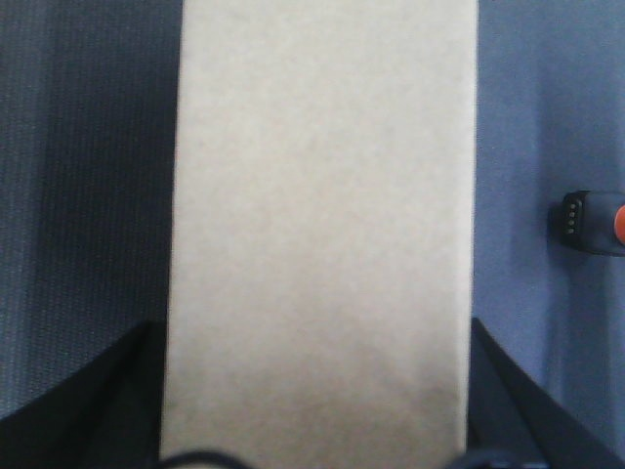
Input: I need to know which of the surface at x=527, y=232 and the surface at x=363, y=39 is farther from the camera.
Output: The surface at x=527, y=232.
Input: I need to know which of the surface at x=194, y=193 and the surface at x=141, y=76 is farther from the camera.
Output: The surface at x=141, y=76.
Input: I need to know which of the surface at x=195, y=447 and the surface at x=62, y=162 is farther from the camera.
Output: The surface at x=62, y=162.
